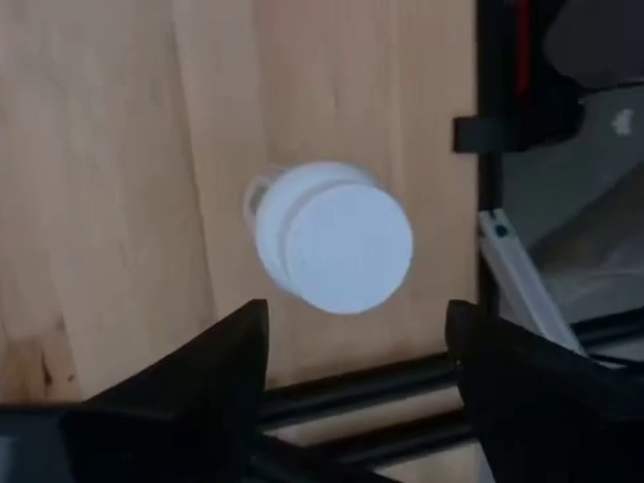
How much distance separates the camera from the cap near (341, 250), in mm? 165 millimeters
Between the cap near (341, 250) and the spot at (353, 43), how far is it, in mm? 175 millimeters
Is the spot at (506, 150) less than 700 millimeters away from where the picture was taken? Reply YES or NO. YES
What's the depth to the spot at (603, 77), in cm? 33 centimeters
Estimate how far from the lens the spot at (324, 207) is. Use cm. 16 centimeters
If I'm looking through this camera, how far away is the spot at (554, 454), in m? 0.07 meters
